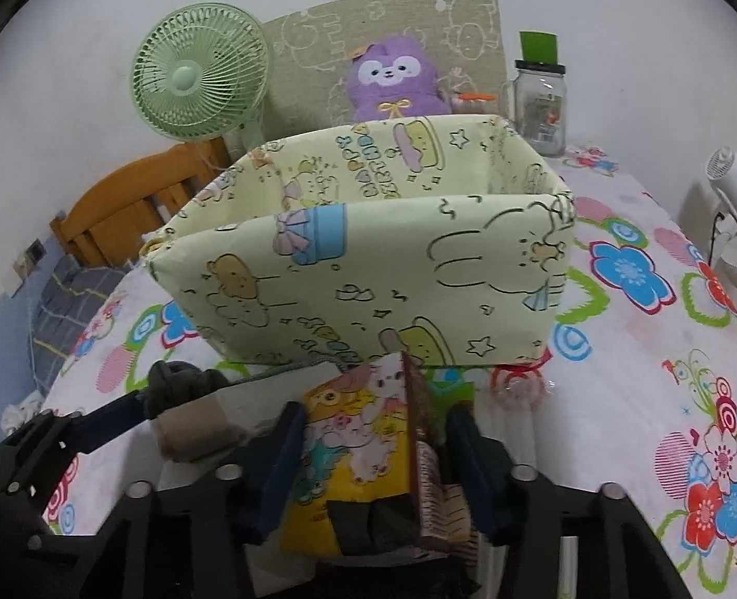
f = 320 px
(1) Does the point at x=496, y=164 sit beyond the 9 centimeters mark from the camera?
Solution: Yes
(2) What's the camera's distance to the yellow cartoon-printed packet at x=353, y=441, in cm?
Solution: 9.4 centimeters from the camera.
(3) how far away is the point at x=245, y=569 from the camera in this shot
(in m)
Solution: Looks like 0.044 meters.
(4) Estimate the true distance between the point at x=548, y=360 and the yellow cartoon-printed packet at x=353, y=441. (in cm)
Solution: It comes to 11.9 centimeters.
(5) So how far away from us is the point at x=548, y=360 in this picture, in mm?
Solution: Estimated at 152 millimeters.
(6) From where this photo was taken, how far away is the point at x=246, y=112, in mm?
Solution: About 363 millimeters from the camera.
